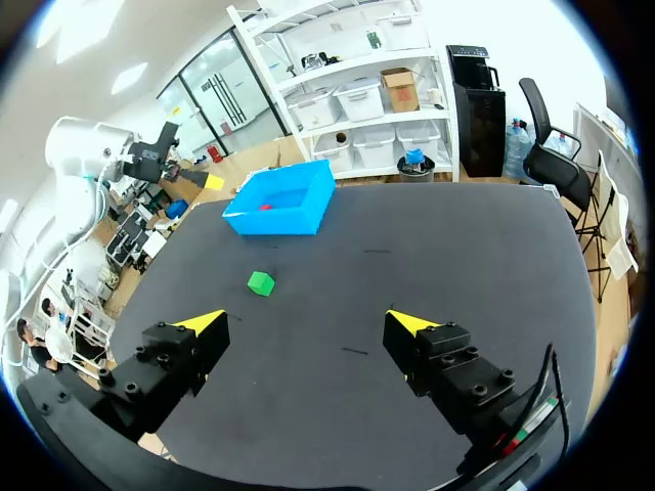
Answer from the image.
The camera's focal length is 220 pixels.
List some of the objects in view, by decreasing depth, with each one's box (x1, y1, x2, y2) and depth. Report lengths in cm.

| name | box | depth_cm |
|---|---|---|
| white storage bin | [312, 132, 353, 174] | 154.9 |
| white storage bin | [353, 125, 396, 168] | 137.1 |
| white metal shelf | [300, 106, 451, 138] | 128.1 |
| white storage bin | [396, 120, 443, 165] | 127.7 |
| white storage bin | [289, 88, 342, 130] | 125.3 |
| black trash can | [397, 157, 435, 182] | 121.2 |
| white storage bin | [334, 78, 384, 122] | 109.1 |
| brown cardboard box | [381, 68, 420, 113] | 94.5 |
| blue plastic box | [223, 160, 336, 235] | 52.6 |
| green cube | [248, 271, 275, 297] | 34.6 |

